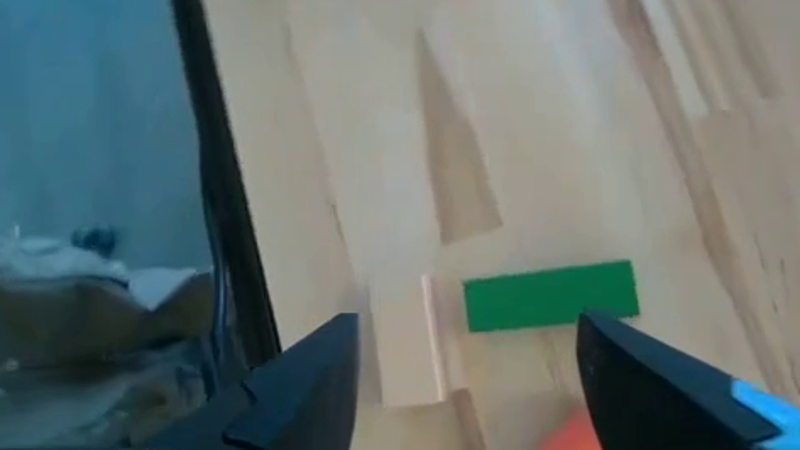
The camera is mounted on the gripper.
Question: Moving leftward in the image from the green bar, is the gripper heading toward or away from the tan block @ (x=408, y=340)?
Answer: toward

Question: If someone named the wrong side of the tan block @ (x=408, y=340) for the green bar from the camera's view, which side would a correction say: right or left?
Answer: right

